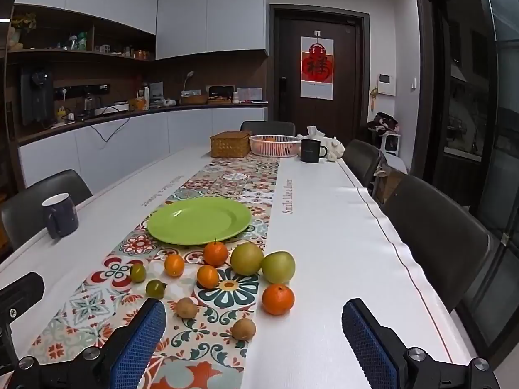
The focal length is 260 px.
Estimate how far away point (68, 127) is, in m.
1.021
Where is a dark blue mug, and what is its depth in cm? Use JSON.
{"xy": [61, 215], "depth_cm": 46.9}
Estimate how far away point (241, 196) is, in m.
0.699
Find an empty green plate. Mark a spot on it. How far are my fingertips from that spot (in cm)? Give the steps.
Where the fingertips would meet: at (256, 299), depth: about 12.9 cm
Empty green plate: at (199, 220), depth: about 55.4 cm
Forward = object depth - fingertip depth = 55.4 - 12.9 = 42.5 cm
Right of the fingertips: about -12.0 cm
Down from the fingertips: about -5.6 cm
Straight-line distance = sqrt(forward^2 + right^2 + down^2) = sqrt(42.5^2 + (-12.0)^2 + (-5.6)^2) = 44.5 cm
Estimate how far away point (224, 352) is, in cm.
26.6
